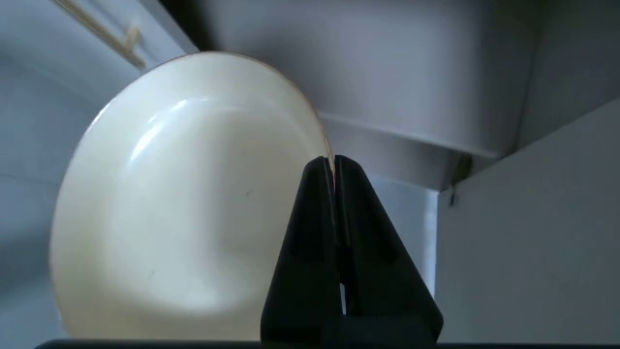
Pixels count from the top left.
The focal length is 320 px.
Q1. Range to the surface at <566, 171>?
A1. 23.4 centimeters.

Q2. Please tell me the depth of the surface at <245, 320> as seen from the camera.
A2. I'd estimate 15.1 centimeters.

Q3. From this vantage point, how far off is the surface at <37, 328>?
A3. About 75.8 centimeters.

Q4. what is distance of the surface at <459, 198> to the camera
A4. The depth is 47.8 centimeters.

Q5. What's the distance from my viewpoint to the surface at <502, 261>?
A5. 31.7 centimeters, roughly.

Q6. how far the surface at <172, 46> from the surface at <245, 320>
A6. Looks like 30.4 centimeters.

Q7. What's the camera depth reading for the surface at <53, 126>?
A7. I'd say 66.1 centimeters.

Q8. Report the depth value at the surface at <172, 46>.
A8. Depth: 34.2 centimeters.

